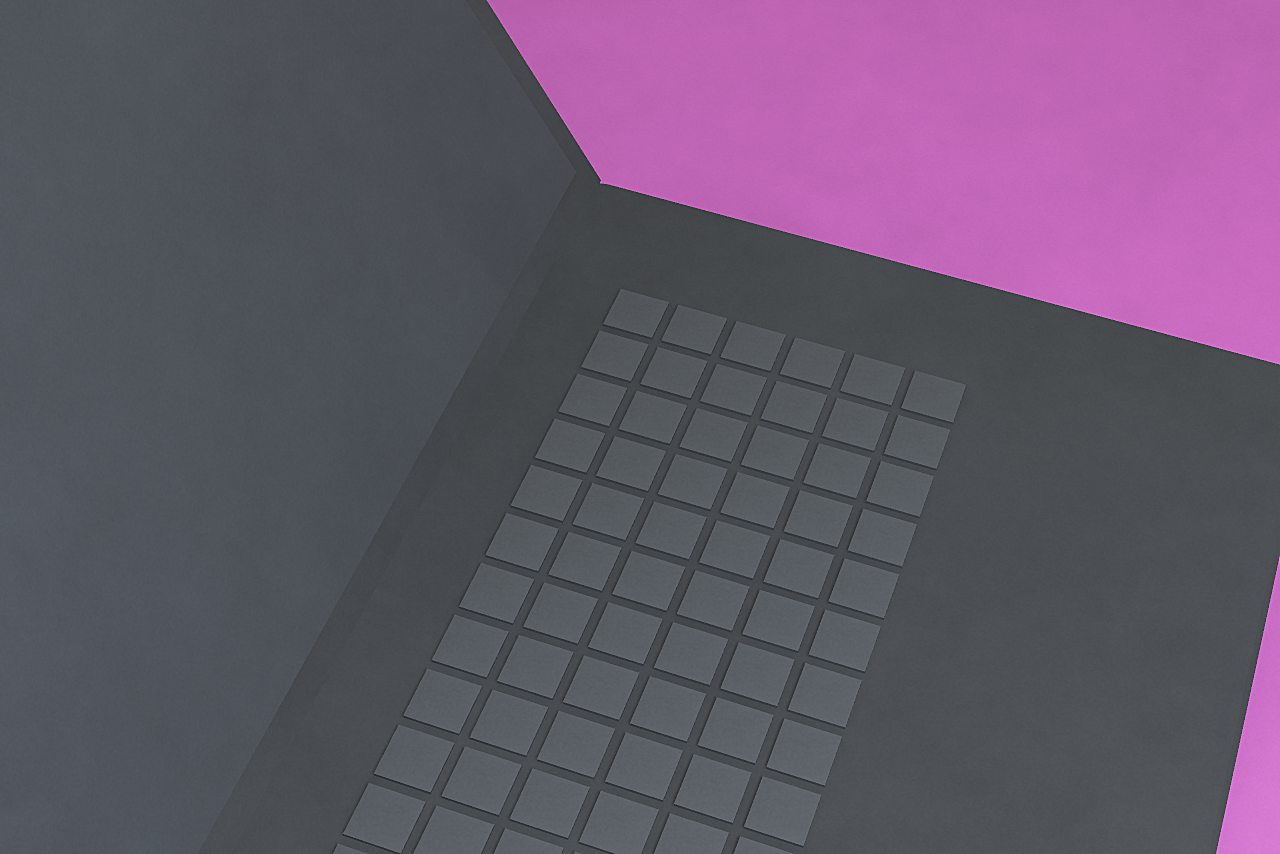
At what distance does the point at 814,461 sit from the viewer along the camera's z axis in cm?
64.7

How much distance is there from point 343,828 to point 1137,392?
273 millimetres

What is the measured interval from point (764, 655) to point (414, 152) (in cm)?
18.0

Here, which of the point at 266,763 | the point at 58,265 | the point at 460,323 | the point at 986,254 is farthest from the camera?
the point at 986,254

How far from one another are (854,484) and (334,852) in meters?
0.186

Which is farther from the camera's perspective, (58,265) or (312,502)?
(312,502)

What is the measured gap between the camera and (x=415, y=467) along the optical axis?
634 millimetres

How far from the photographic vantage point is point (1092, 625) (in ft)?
2.011

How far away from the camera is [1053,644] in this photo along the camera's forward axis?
0.608 m

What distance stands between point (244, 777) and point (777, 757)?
138 mm

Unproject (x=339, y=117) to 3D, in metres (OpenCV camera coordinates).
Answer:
(-0.084, -0.087, 0.622)

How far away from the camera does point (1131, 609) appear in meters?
0.617

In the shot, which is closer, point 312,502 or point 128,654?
point 128,654

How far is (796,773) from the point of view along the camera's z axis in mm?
578

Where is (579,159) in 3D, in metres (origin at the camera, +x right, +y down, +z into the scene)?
(-0.020, -0.087, 0.716)

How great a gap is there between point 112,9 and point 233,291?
7.8cm

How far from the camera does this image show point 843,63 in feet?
2.567

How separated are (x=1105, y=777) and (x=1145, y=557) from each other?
76 millimetres

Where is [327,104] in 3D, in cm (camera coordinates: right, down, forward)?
(-8.7, -9.0, 61.9)

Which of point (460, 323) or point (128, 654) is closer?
point (128, 654)

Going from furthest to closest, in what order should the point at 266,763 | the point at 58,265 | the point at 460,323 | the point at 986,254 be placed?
the point at 986,254 → the point at 460,323 → the point at 266,763 → the point at 58,265

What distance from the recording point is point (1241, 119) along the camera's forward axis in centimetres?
76.9

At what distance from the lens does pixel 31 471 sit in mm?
520
